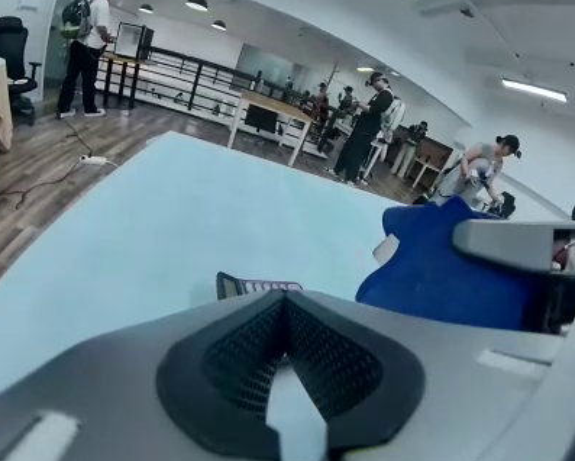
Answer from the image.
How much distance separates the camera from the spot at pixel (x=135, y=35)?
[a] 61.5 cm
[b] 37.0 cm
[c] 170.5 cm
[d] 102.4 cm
[c]

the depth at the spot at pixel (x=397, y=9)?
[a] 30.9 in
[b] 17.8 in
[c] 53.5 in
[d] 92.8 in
[d]

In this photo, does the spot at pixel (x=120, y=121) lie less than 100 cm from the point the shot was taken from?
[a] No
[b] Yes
[a]

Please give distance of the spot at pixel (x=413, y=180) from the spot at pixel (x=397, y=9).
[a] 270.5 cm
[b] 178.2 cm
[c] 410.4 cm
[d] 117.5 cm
[c]

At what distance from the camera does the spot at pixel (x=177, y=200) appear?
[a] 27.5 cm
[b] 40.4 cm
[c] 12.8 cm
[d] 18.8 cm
[b]

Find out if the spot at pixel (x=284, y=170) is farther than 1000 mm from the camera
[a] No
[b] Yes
[a]

